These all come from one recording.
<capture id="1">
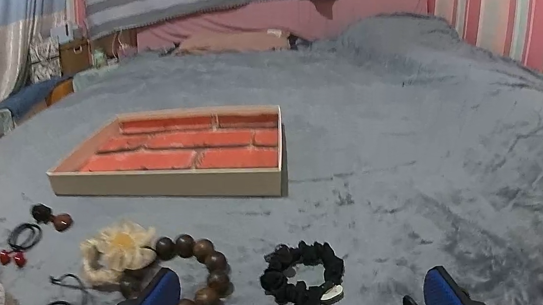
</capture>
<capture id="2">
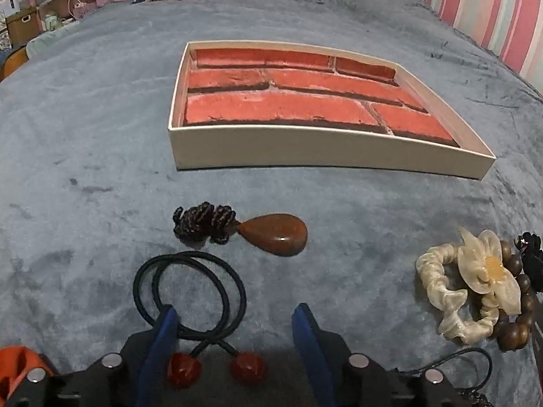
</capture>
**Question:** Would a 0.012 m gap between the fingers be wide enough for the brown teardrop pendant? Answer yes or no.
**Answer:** no

